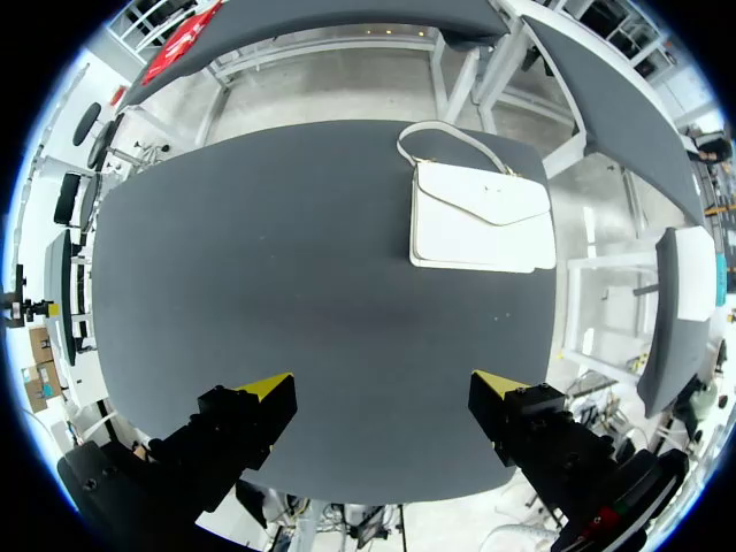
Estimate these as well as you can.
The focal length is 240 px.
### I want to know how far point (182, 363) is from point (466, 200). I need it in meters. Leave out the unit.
0.542

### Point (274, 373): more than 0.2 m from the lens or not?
yes

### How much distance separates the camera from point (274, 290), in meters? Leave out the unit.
0.329

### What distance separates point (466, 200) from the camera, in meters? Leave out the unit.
0.264

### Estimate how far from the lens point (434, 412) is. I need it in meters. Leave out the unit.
0.329

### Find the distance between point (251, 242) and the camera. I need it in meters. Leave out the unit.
0.329

